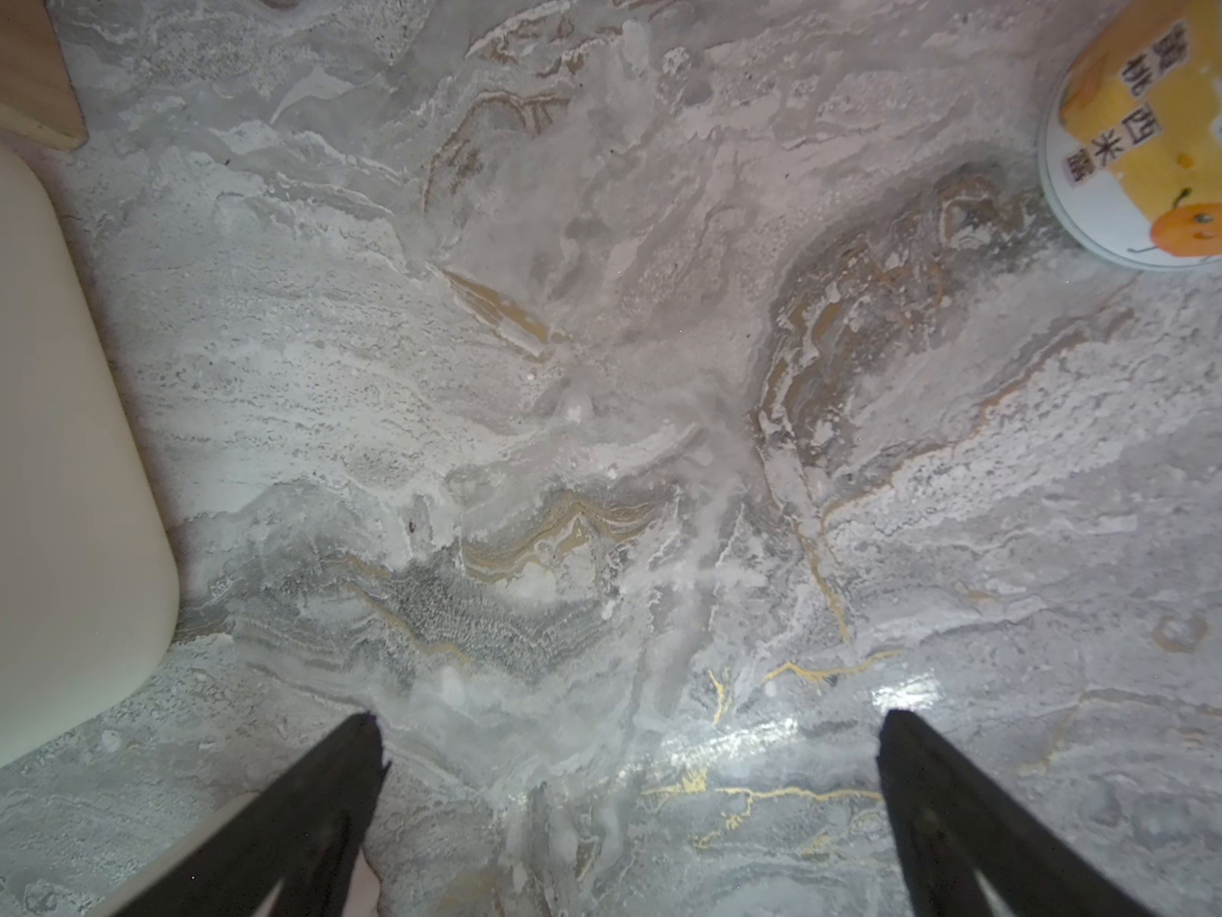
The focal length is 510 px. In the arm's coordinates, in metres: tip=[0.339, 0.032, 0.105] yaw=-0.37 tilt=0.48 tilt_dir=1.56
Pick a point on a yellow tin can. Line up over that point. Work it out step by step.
Yellow tin can: pixel (1200, 116)
Going straight down, the gripper lands at: (673, 596)
Offset right in the picture ~ 0.119 m
Offset up in the picture ~ 0.120 m
Picture right, in the arm's axes = (cos(yaw), sin(yaw)) = (cos(-0.37), sin(-0.37)) = (0.932, -0.362)
Picture up, in the arm's axes = (-sin(yaw), cos(yaw)) = (0.362, 0.932)
Move = offset right * picture right + offset up * picture up = 0.119 * (0.932, -0.362) + 0.120 * (0.362, 0.932) = (0.154, 0.069) m
Goal = tip + move = (0.339, 0.032) + (0.154, 0.069) = (0.493, 0.101) m
Length of the move = sqrt(0.154**2 + 0.069**2) = 0.169 m
Lined up before moving (within 0.02 m)? 0.169 >= 0.02, so no
